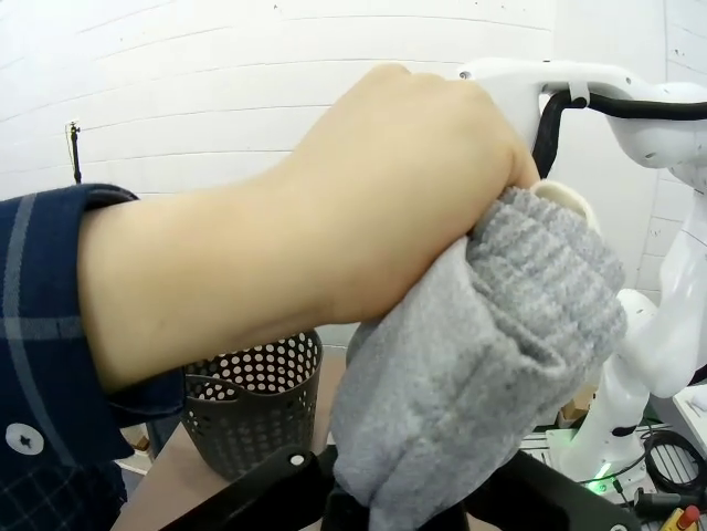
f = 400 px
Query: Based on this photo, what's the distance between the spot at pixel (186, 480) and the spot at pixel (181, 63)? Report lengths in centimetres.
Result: Just about 166.6 cm.
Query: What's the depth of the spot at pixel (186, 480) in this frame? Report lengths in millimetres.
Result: It's roughly 534 mm from the lens.
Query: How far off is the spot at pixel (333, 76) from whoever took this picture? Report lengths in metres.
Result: Estimated at 1.476 m.
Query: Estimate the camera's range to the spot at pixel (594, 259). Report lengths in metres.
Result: Roughly 0.090 m.
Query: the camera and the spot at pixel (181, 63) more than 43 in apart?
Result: yep
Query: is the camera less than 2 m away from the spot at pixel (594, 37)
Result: yep
